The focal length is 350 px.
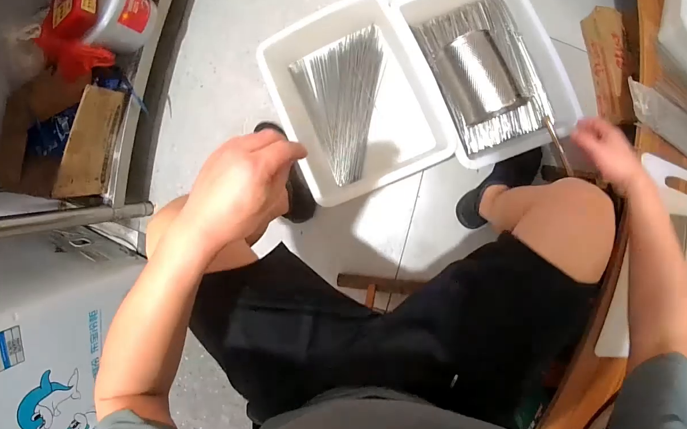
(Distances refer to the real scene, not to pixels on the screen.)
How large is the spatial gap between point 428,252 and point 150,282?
0.672m

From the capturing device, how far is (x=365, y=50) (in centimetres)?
79.7

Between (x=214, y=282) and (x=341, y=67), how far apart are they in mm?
624

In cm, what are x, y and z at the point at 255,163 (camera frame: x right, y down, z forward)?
(-7.5, -4.4, 29.1)

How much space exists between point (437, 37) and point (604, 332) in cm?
72.9

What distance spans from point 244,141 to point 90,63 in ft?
2.112

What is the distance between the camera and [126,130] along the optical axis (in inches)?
30.27

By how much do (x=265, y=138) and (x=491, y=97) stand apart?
0.512 meters

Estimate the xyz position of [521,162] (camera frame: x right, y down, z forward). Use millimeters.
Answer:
(416, -121, 742)

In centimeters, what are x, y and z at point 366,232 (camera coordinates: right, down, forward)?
(5.5, 4.3, 85.2)

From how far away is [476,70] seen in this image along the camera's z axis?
0.629m

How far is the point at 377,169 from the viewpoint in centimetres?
81.2

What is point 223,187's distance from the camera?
286mm

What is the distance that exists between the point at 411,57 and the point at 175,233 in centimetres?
60.2

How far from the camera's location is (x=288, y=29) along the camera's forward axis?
28.37 inches

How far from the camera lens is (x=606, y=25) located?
0.573m

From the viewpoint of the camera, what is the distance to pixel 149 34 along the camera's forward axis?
0.727 meters

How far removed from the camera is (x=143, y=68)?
750 mm
